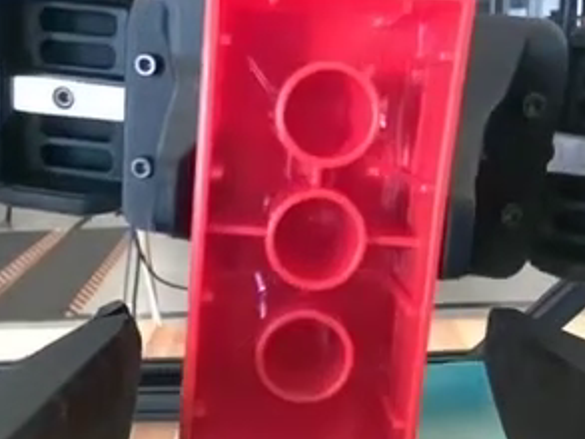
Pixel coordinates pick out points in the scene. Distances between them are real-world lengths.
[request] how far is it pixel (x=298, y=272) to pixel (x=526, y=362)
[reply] 3.7 centimetres
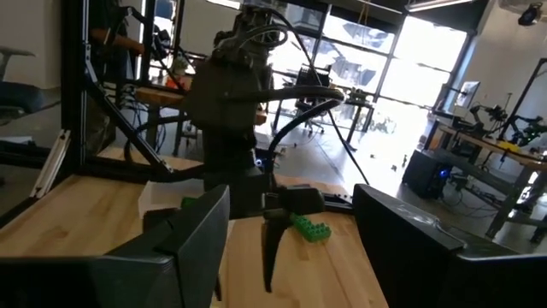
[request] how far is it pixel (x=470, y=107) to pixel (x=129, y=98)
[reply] 380.9 centimetres
